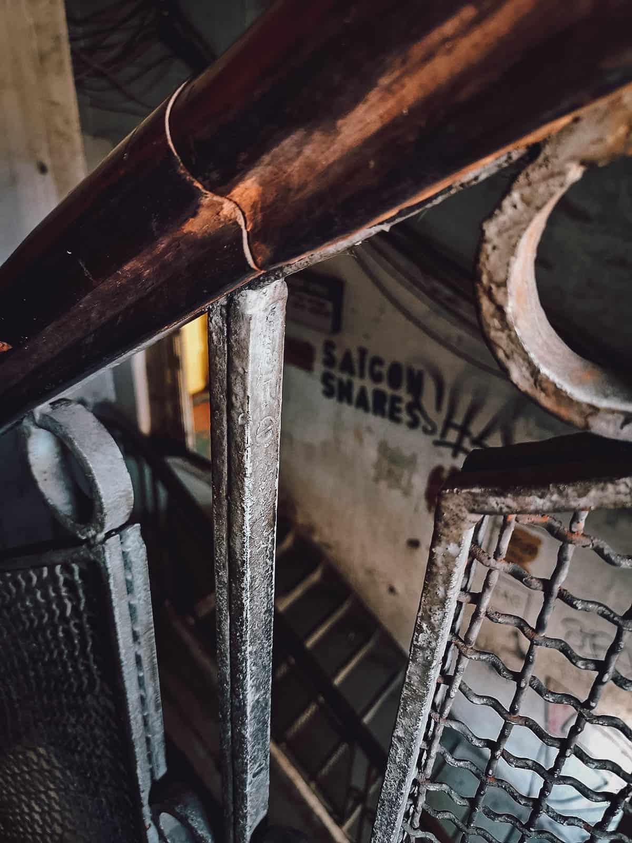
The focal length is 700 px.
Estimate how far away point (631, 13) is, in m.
0.232
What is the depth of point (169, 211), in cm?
32.5
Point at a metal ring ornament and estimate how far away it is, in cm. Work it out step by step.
Location: (89, 461)
Endpoints: (46, 407), (113, 529)
Apparent span = √((113 − 46)² + (529 − 407)²) = 139 px
Real span ≈ 9.5 cm
Depth = focal length × real span / apparent span = 700 × 9.5 / 139 = 47.8 cm
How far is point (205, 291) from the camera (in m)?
0.338
